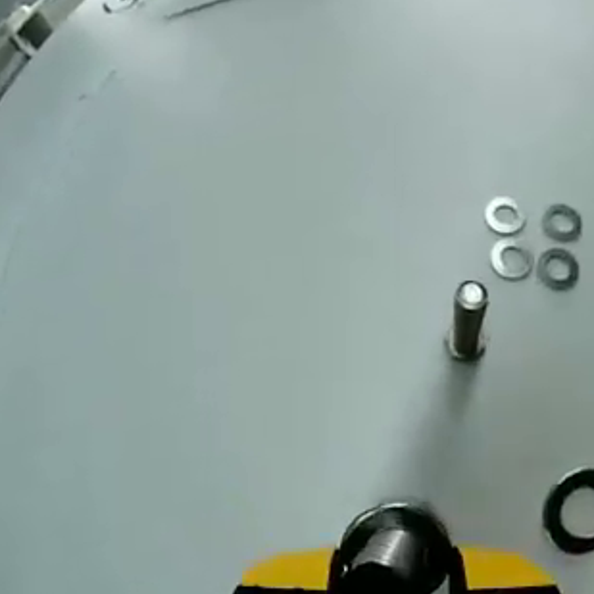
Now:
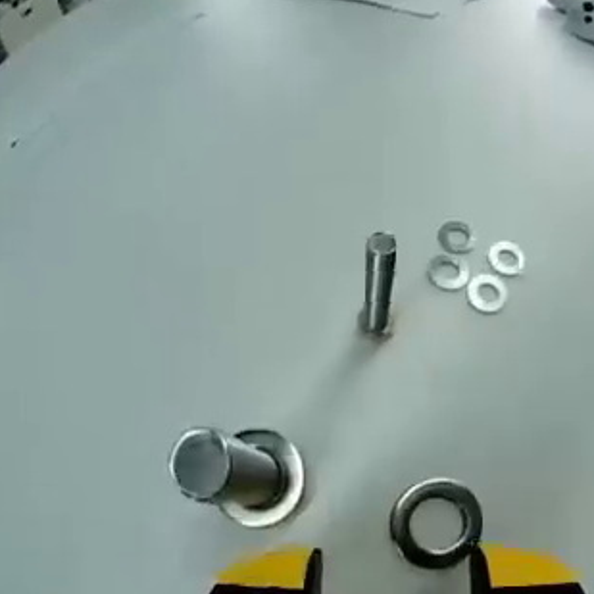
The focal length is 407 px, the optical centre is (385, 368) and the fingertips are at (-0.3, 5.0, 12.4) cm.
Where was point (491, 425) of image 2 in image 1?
out of view
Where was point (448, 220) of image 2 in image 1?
[491, 202]
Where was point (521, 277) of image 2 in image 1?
[582, 239]
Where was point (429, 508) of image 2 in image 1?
[576, 499]
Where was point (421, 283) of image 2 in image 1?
[490, 276]
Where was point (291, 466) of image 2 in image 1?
[439, 517]
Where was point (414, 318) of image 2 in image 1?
[497, 319]
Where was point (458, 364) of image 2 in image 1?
[555, 351]
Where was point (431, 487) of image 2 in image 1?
[570, 480]
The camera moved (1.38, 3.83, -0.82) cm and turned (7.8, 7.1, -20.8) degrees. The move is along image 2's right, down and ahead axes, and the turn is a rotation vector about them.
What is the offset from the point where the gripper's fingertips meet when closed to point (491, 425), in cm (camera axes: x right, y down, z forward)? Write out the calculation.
In image 1: out of view, so can't triangulate
Depth by eye: about 16.3 cm
Right of the camera = (x - centre x) * depth / focal length = (491 - 385) * 16.3 / 407 = 4.2 cm
Down from the camera = (y - centre y) * depth / focal length = (425 - 368) * 16.3 / 407 = 2.3 cm
From the fingertips = (right, down, depth) - fingertips = (4.2, 2.3, 16.3) - (-0.3, 5.0, 12.4) = (4.5, -2.7, 3.9) cm
Between the fingers? no
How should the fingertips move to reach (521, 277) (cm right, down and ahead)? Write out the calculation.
In image 1: (582, 239)
Lens distortion: large, but it mostly cancels out here
Corrected for the turn = (582, 239) rotated by (-7.8, -7.1, 20.8) degrees = (541, 365)
Shift in y = 365 - 277 = 88 px
Pixels from centre = 365 - 368 = -3 px
Depth = (focal length * move down - pixels from centre * move ahead) / shift = (407 * 3.83 - (-3) * (-0.82)) / 88 = (1558.81 - 2.46) / 88 = 1556.35 / 88 = 17.7 cm
Right of the camera: about 6.3 cm
Down from the camera: about -4.2 cm
From the fingertips = (right, down, depth) - fingertips = (6.3, -4.2, 17.7) - (-0.3, 5.0, 12.4) = (6.6, -9.2, 5.3) cm
Between the fingers? no
